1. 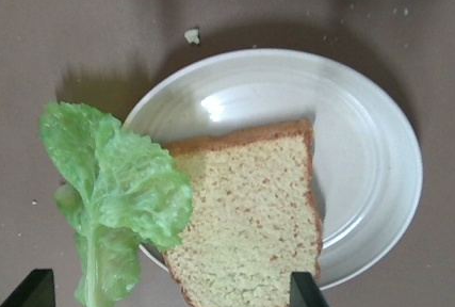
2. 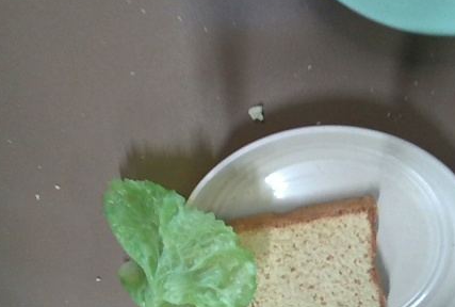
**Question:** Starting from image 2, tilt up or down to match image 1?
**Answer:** down

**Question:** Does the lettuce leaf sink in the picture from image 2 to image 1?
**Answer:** no

